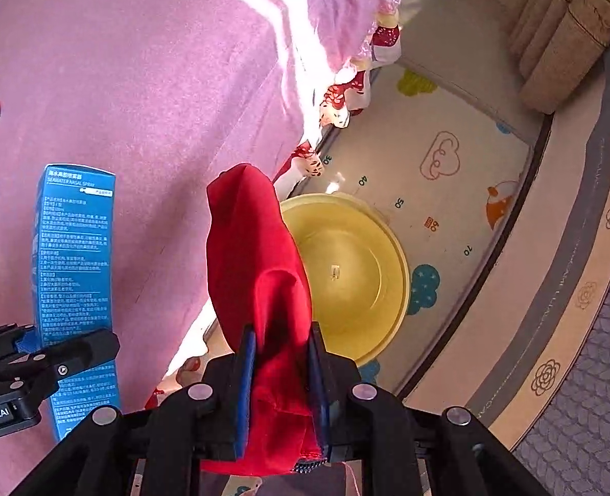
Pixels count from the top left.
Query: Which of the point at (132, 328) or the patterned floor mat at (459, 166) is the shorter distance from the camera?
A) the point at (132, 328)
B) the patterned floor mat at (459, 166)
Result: A
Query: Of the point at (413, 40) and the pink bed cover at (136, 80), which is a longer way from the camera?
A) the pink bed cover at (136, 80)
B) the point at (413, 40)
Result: B
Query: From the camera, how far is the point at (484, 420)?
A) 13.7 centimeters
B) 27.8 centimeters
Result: B
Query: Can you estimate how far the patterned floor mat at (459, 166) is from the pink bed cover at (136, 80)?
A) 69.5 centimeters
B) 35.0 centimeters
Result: A
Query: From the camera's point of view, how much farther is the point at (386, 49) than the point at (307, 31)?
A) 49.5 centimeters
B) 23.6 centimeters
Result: B
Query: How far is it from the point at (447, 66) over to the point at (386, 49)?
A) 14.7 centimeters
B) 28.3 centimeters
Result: B
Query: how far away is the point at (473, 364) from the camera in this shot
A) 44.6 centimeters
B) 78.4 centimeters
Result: A
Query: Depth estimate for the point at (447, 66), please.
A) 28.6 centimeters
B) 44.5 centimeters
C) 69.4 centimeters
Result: C
